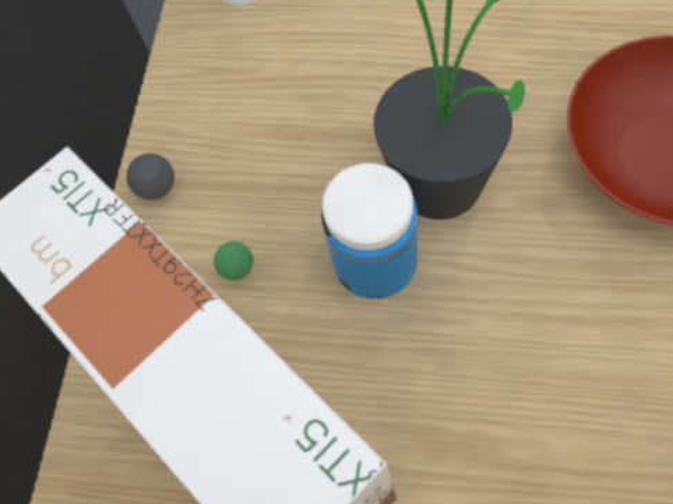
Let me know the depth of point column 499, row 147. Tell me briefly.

55.4 centimetres, roughly.

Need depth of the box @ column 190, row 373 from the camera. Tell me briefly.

Approximately 30.0 centimetres.

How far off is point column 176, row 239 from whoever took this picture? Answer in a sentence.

The camera is 66.0 centimetres from point column 176, row 239.

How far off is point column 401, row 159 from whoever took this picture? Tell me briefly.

Around 55.8 centimetres.

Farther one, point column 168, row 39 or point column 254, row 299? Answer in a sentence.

Point column 168, row 39 is farther.

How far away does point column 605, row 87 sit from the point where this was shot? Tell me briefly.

Approximately 65.0 centimetres.

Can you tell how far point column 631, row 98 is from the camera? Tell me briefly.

Roughly 65.9 centimetres.

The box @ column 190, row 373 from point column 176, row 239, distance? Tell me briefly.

~37.5 centimetres

